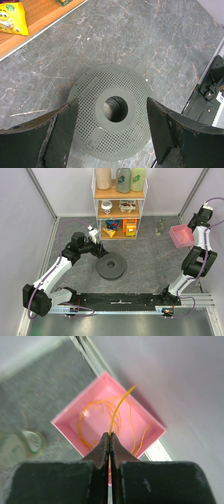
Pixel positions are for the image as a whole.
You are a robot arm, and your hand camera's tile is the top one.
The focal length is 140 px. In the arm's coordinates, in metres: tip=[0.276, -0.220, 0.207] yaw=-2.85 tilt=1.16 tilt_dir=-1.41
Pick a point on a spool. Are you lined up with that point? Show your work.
Spool: at (112, 136)
Going straight down, the gripper lands at: (93, 111)
Gap right in the picture ≈ 0.038 m
Gap up in the picture ≈ -0.049 m
Picture right, in the arm's axes = (cos(yaw), sin(yaw)) = (cos(-2.85), sin(-2.85)) = (-0.958, -0.287)
Picture up, in the arm's axes = (-sin(yaw), cos(yaw)) = (0.287, -0.958)
Move = gap right * picture right + gap up * picture up = 0.038 * (-0.958, -0.287) + (-0.049) * (0.287, -0.958) = (-0.050, 0.036) m
New position = tip + move = (0.276, -0.220) + (-0.050, 0.036) = (0.226, -0.184) m
Distance to move = sqrt((-0.050)^2 + 0.036^2) = 0.062 m
Lined up (within 0.02 m)? 0.062 >= 0.02, so no
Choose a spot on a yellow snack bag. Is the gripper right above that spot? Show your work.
Yellow snack bag: at (12, 19)
Going straight down, the gripper lands at: (93, 111)
Gap right in the picture ≈ -0.177 m
Gap up in the picture ≈ 0.190 m
Picture right, in the arm's axes = (cos(yaw), sin(yaw)) = (cos(-2.85), sin(-2.85)) = (-0.958, -0.287)
Picture up, in the arm's axes = (-sin(yaw), cos(yaw)) = (0.287, -0.958)
Move = gap right * picture right + gap up * picture up = -0.177 * (-0.958, -0.287) + 0.190 * (0.287, -0.958) = (0.224, -0.131) m
New position = tip + move = (0.276, -0.220) + (0.224, -0.131) = (0.500, -0.351) m
Distance to move = sqrt(0.224^2 + (-0.131)^2) = 0.259 m
Lined up (within 0.02 m)? 0.259 >= 0.02, so no
